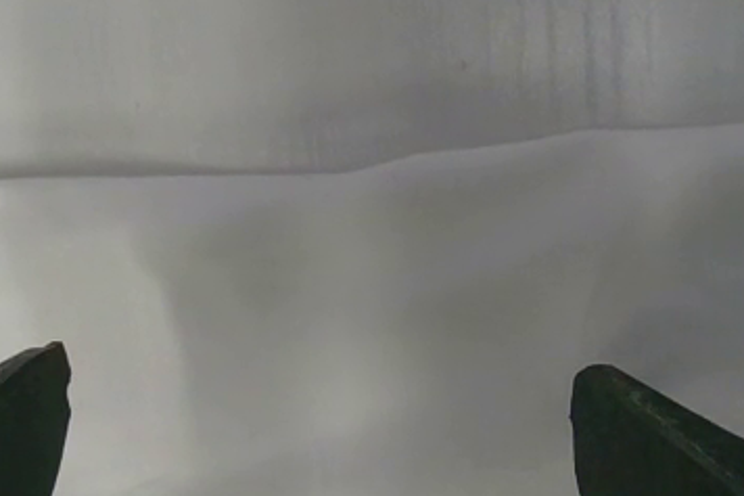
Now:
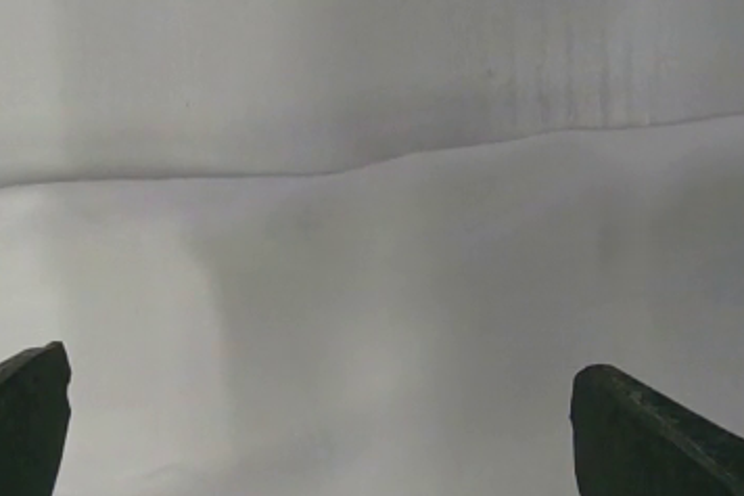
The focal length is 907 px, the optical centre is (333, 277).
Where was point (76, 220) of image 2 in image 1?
[42, 220]
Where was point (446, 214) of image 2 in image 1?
[441, 219]
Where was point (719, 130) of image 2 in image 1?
[740, 134]
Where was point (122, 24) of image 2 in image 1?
[86, 8]
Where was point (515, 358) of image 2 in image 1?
[514, 373]
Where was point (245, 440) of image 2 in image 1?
[227, 454]
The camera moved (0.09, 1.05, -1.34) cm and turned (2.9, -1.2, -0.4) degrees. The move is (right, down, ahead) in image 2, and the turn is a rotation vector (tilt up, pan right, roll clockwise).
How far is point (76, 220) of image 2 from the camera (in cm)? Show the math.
In image 1: (42, 220)
Lens distortion: small
Without the rotation = (42, 220) rotated by (-2.9, 1.2, 0.4) degrees = (64, 264)
Shift in y = 264 − 220 = 44 px
Pixels from centre = 264 − 277 = -13 px
Depth = (focal length × move down − pixels from centre × move ahead) ÷ shift = (907 × 1.05 − (-13) × (-1.34)) ÷ 44 = (952.35 − 17.42) ÷ 44 = 934.93 ÷ 44 = 21.2 cm
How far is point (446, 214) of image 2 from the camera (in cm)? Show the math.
In image 1: (441, 219)
Lens distortion: small
Without the rotation = (441, 219) rotated by (-2.9, 1.2, 0.4) degrees = (460, 266)
Shift in y = 266 − 214 = 52 px
Pixels from centre = 266 − 277 = -11 px
Depth = (focal length × move down − pixels from centre × move ahead) ÷ shift = (907 × 1.05 − (-11) × (-1.34)) ÷ 52 = (952.35 − 14.74) ÷ 52 = 937.61 ÷ 52 = 18.0 cm
